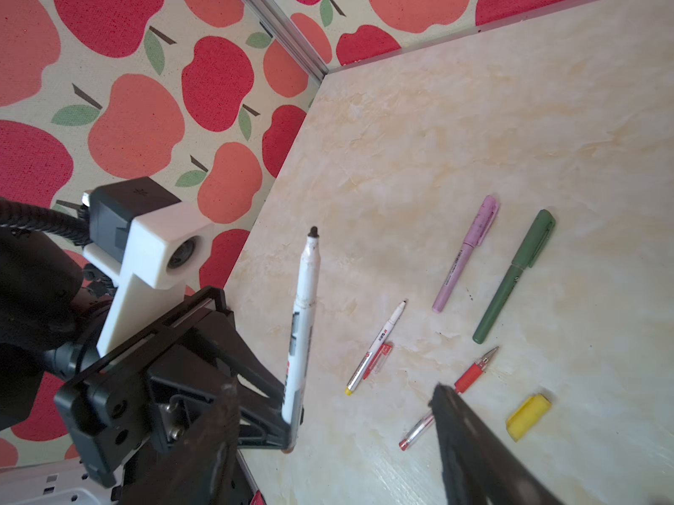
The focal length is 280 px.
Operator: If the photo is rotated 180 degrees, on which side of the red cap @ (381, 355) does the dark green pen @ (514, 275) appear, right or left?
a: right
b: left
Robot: b
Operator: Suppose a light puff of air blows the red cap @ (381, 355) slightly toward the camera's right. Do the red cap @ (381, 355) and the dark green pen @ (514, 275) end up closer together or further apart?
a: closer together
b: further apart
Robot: a
